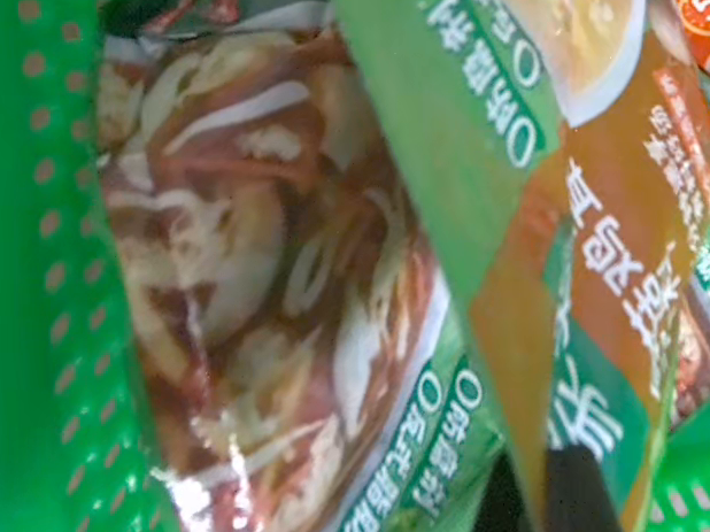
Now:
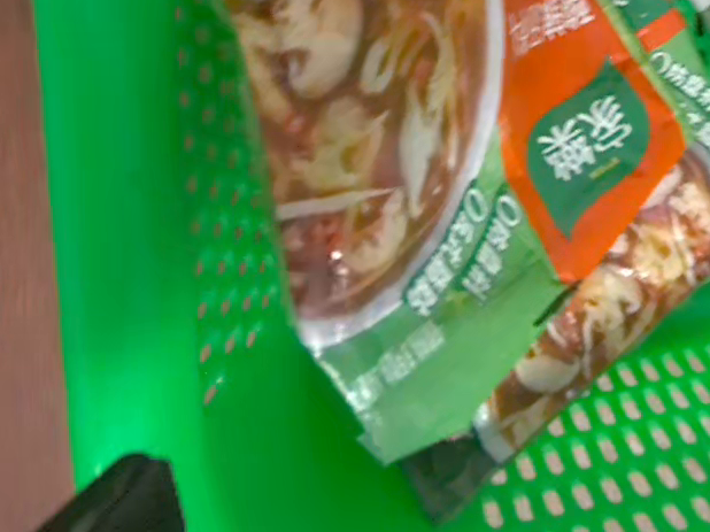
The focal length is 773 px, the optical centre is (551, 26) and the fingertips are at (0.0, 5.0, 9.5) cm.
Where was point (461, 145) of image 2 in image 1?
[413, 326]
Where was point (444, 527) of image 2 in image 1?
out of view
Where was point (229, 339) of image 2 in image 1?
out of view
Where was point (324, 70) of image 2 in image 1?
[235, 301]
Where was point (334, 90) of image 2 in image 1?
[249, 322]
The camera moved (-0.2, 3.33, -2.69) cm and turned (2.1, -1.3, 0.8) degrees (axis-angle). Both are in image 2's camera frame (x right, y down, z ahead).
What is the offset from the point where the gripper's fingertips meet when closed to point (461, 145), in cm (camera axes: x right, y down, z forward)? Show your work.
In image 1: (413, 326)
Lens distortion: small
Without the rotation = (413, 326) rotated by (-2.1, 1.3, -0.8) degrees = (434, 360)
Shift in y = 360 - 145 = 215 px
Pixels from centre = 360 - 26 = 334 px
Depth = (focal length × move down - pixels from centre × move ahead) / shift = (773 × 3.33 - 334 × (-2.69)) / 215 = (2574.09 - (-898.46)) / 215 = 3472.55 / 215 = 16.2 cm
Right of the camera ≈ -1.9 cm
Down from the camera ≈ 2.3 cm
Offset = (right, down, depth) - fingertips = (-1.9, 2.3, 16.2) - (0.0, 5.0, 9.5) = (-1.9, -2.7, 6.7) cm
Is that point where the fingertips would close? no
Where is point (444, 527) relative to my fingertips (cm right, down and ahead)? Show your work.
In image 1: out of view, so can't triangulate
Estimated depth ≈ 17.3 cm
Right of the camera ≈ -2.4 cm
Down from the camera ≈ 10.5 cm
Offset = (right, down, depth) - fingertips = (-2.4, 10.5, 17.3) - (0.0, 5.0, 9.5) = (-2.4, 5.5, 7.8) cm
Is that point where the fingertips would close? no
